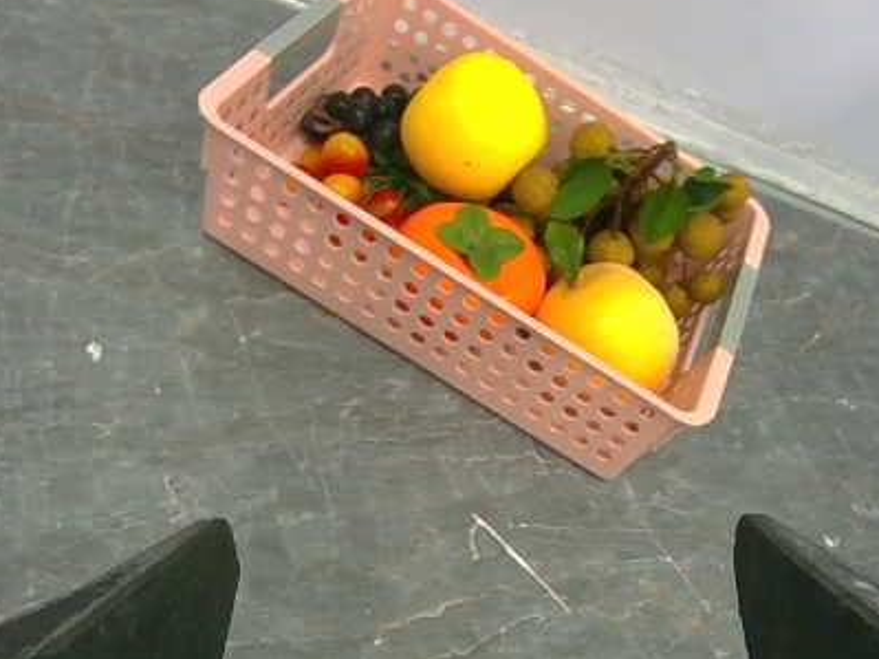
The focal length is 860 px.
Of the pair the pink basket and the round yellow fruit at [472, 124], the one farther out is the pink basket.
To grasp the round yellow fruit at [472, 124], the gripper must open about 0.081 m.
